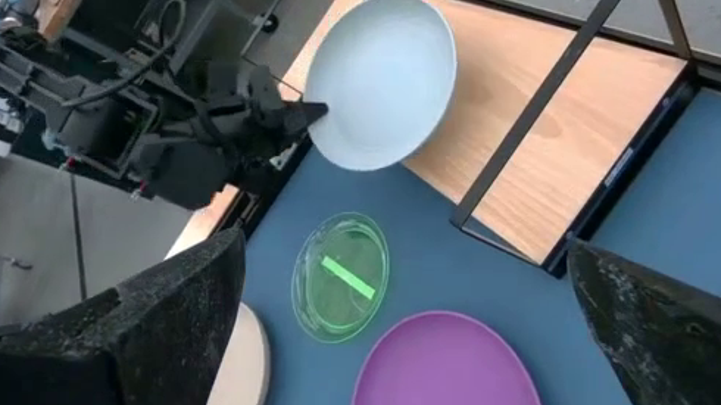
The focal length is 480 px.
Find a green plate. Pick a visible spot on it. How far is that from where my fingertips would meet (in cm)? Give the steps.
Where the fingertips would meet: pixel (399, 246), depth ≈ 10.9 cm
Green plate: pixel (340, 273), depth ≈ 58.3 cm
Ahead = object depth - fingertip depth = 58.3 - 10.9 = 47.4 cm
Right of the fingertips ≈ -2.6 cm
Down from the fingertips ≈ 11.4 cm
Distance = √(ahead² + right² + down²) = √(47.4² + (-2.6)² + 11.4²) = 48.8 cm
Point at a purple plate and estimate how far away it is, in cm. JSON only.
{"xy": [445, 376], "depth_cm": 43.9}
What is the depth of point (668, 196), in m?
0.378
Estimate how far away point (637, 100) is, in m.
0.378
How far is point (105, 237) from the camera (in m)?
3.152
